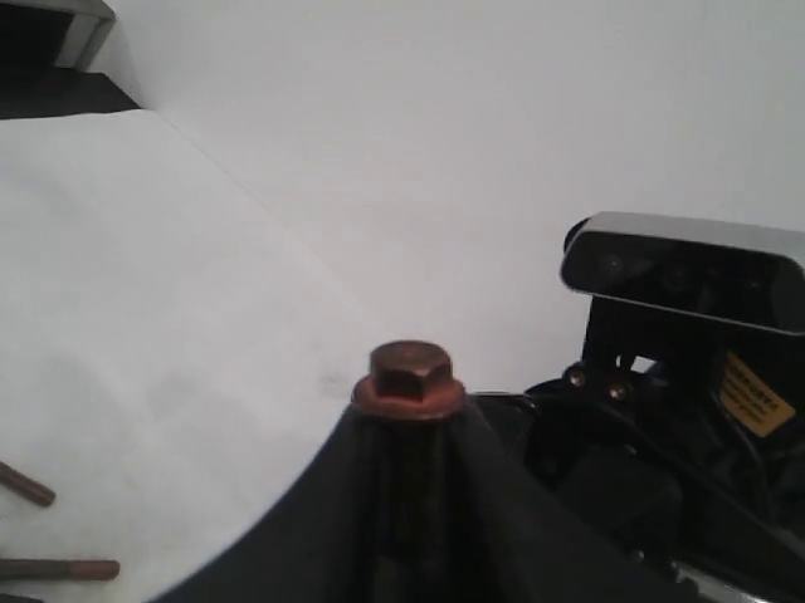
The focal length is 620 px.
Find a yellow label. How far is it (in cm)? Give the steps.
Pixel: (750, 401)
Edge pixels: (724, 376), (779, 426)
Apparent size = √((779 - 724)² + (426 - 376)²) = 74 px
Physical size ≈ 2.5 cm
Depth = focal length × physical size / apparent size = 620 × 2.5 / 74 = 20.9 cm
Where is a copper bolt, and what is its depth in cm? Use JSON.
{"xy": [409, 383], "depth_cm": 10.3}
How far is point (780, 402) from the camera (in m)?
0.211
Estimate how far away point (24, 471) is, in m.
0.354
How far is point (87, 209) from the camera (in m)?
0.545
